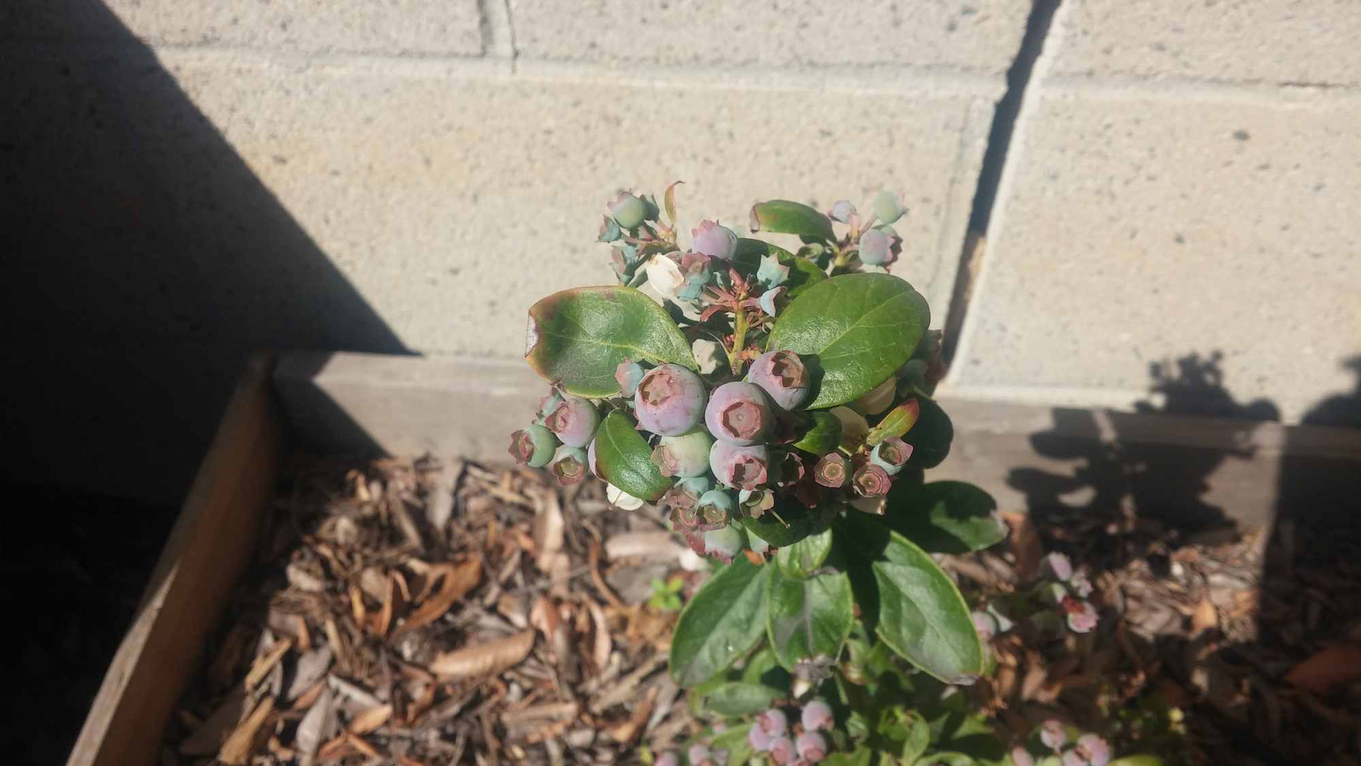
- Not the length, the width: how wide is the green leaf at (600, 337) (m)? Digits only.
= 0.025
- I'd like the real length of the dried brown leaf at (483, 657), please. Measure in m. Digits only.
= 0.044
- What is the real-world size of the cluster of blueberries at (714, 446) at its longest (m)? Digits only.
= 0.085
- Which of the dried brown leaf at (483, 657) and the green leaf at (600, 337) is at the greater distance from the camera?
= dried brown leaf
